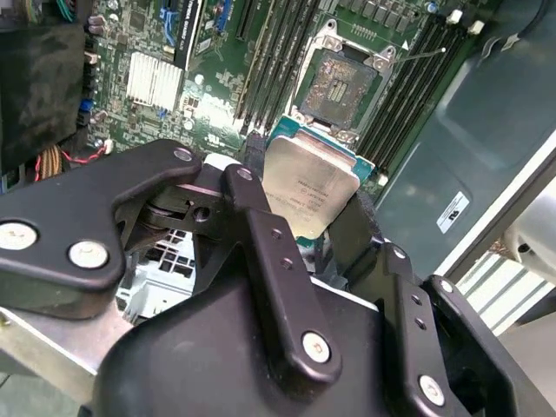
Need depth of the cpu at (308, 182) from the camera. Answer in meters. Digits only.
0.143
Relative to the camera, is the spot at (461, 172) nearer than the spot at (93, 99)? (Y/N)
Y
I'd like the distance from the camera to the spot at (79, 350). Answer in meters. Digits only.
0.056
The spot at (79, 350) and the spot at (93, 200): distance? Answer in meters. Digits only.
0.030
